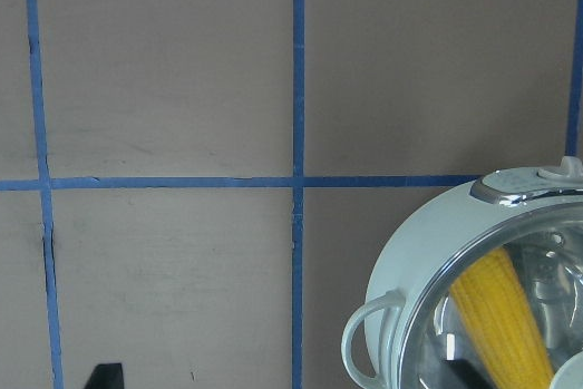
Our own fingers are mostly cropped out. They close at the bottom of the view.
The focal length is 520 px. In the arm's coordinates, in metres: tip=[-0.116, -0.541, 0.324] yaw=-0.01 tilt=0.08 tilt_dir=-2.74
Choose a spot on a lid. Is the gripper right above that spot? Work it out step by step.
Lid: at (505, 309)
Where the gripper would land: (276, 202)
Offset right in the image ~ 0.169 m
Offset up in the image ~ -0.063 m
Image right, in the arm's axes = (cos(yaw), sin(yaw)) = (cos(-0.01), sin(-0.01)) = (1.000, -0.010)
Image up, in the arm's axes = (-sin(yaw), cos(yaw)) = (0.010, 1.000)
Move = offset right * image right + offset up * image up = 0.169 * (1.000, -0.010) + (-0.063) * (0.010, 1.000) = (0.168, -0.065) m
Target = tip + move = (-0.116, -0.541) + (0.168, -0.065) = (0.052, -0.606) m
Distance to move = sqrt(0.168**2 + (-0.065)**2) = 0.180 m
Lined up (within 0.02 m)? 0.180 >= 0.02, so no
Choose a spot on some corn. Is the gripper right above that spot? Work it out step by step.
Corn: at (487, 292)
Where the gripper would land: (276, 202)
Offset right in the image ~ 0.156 m
Offset up in the image ~ -0.050 m
Image right, in the arm's axes = (cos(yaw), sin(yaw)) = (cos(-0.01), sin(-0.01)) = (1.000, -0.010)
Image up, in the arm's axes = (-sin(yaw), cos(yaw)) = (0.010, 1.000)
Move = offset right * image right + offset up * image up = 0.156 * (1.000, -0.010) + (-0.050) * (0.010, 1.000) = (0.155, -0.052) m
Target = tip + move = (-0.116, -0.541) + (0.155, -0.052) = (0.039, -0.593) m
Distance to move = sqrt(0.155**2 + (-0.052)**2) = 0.163 m
Lined up (within 0.02 m)? 0.163 >= 0.02, so no
